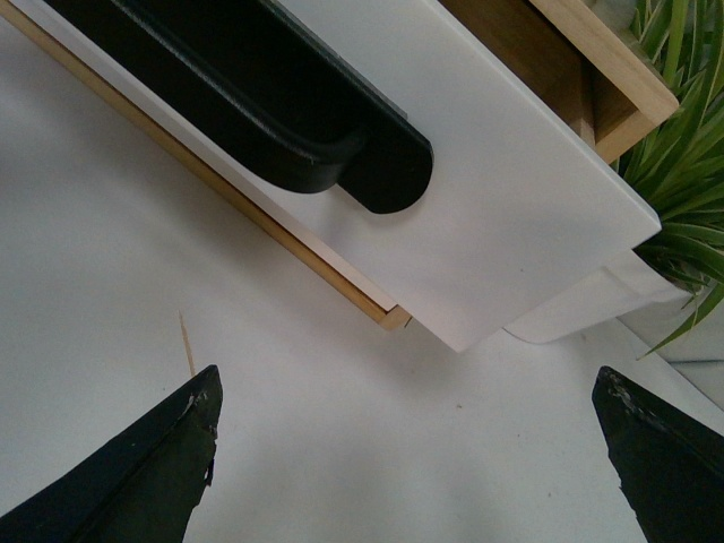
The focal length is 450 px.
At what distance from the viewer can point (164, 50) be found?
0.099 meters

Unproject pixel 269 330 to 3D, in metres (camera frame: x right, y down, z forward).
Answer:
(-0.054, 0.031, 0.263)

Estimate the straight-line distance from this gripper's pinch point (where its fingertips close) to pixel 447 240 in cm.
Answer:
5.3

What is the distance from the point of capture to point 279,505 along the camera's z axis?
213 mm

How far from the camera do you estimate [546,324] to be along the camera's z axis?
1.239ft

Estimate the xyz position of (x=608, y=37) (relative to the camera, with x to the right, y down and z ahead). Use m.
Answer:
(0.094, -0.092, 0.171)

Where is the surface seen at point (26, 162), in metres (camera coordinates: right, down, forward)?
(-0.180, -0.062, 0.239)

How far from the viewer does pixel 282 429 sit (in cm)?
23.4

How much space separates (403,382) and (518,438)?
0.106 metres

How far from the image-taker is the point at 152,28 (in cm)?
10.0

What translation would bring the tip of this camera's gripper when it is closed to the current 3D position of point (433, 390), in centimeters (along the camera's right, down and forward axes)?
(4.1, 5.6, 20.9)

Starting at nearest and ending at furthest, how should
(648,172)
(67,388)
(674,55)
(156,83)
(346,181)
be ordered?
1. (156,83)
2. (346,181)
3. (67,388)
4. (674,55)
5. (648,172)

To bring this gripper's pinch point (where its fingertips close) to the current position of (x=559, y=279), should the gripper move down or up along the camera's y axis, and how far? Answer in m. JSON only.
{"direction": "up", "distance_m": 0.022}

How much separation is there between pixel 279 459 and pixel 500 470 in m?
0.161

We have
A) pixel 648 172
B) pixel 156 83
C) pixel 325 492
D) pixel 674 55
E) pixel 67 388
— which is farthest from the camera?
pixel 648 172

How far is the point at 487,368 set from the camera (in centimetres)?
35.5

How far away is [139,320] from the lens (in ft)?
0.739

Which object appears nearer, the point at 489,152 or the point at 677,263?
the point at 489,152

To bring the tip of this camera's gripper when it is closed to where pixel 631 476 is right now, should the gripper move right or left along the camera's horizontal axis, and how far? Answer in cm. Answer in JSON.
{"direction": "right", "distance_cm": 4.5}

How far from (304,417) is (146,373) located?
84mm

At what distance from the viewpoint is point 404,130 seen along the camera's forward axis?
11.8cm

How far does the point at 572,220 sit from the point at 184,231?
221 mm

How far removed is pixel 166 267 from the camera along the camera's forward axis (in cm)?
25.0

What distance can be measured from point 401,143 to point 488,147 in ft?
0.075

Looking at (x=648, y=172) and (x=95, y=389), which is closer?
(x=95, y=389)

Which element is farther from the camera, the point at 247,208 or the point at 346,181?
the point at 247,208

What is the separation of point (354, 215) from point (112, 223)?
17.0 cm
